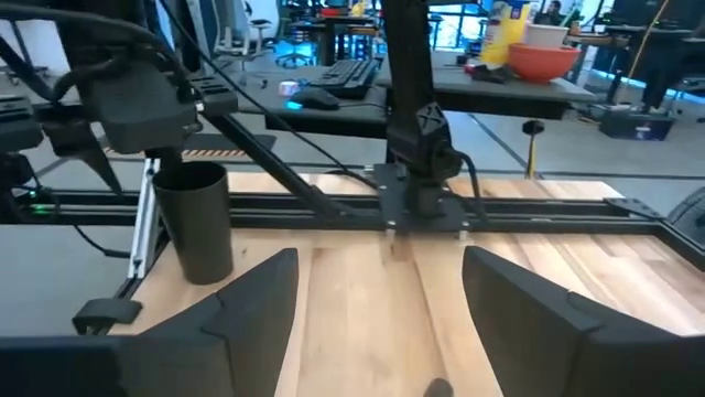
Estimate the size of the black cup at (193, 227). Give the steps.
Actual size ≈ 14.2 cm
Edges: (189, 162), (197, 284)
Size in the image = √((197 - 189)² + (284 - 162)²) = 122 px
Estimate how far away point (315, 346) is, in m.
0.35
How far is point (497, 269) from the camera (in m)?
0.09
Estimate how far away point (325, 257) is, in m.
0.47
